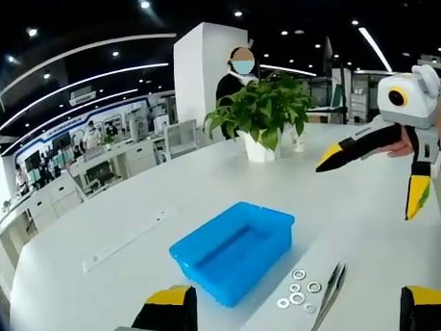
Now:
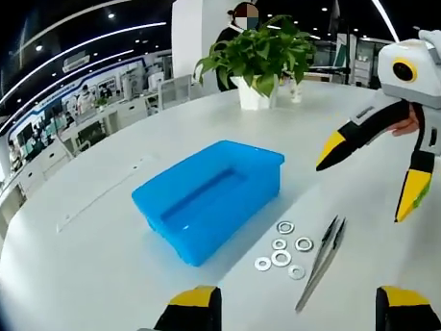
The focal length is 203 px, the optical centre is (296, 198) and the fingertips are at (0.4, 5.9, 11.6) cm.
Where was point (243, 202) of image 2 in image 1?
[264, 257]
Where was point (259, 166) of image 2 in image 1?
[274, 226]
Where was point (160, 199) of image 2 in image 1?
[194, 252]
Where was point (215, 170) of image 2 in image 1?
[236, 227]
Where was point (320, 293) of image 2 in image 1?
[328, 322]
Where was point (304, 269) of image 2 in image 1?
[314, 306]
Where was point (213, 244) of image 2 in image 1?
[243, 290]
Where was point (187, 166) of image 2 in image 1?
[214, 225]
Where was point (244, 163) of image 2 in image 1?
[261, 222]
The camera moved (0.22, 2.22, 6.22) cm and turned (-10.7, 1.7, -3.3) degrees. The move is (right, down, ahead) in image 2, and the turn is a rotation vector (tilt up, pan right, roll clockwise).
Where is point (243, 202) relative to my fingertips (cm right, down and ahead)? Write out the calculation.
Same point in image 1: (264, 257)
Lens distortion: small
With the camera's turn undone = (264, 257) rotated by (10.7, -1.7, 3.3) degrees = (257, 216)
Disparity in x = 257 - 243 = 14 px
Pixels from centre = 257 - 296 = -39 px
Depth = (focal length × move right - pixels from centre × move ahead) / disparity = (203 × 0.22 - (-39) × 6.22) / 14 = (44.66 - (-242.58)) / 14 = 287.24 / 14 = 20.5 cm
Right of the camera ≈ -5.5 cm
Down from the camera ≈ 0.5 cm
Offset = (right, down, depth) - fingertips = (-5.5, 0.5, 20.5) - (0.4, 5.9, 11.6) = (-5.9, -5.4, 8.9) cm
Between the fingers? no
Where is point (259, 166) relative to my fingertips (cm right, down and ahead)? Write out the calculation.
Same point in image 1: (274, 226)
Lens distortion: too large to triangulate
Estimated depth ≈ 27.7 cm
Right of the camera = (x - centre x) × depth / focal length = (259 - 296) × 27.7 / 203 = -5.0 cm
Down from the camera = (y - centre y) × depth / focal length = (166 - 198) × 27.7 / 203 = -4.4 cm
Offset = (right, down, depth) - fingertips = (-5.0, -4.4, 27.7) - (0.4, 5.9, 11.6) = (-5.4, -10.3, 16.1) cm
Between the fingers? no
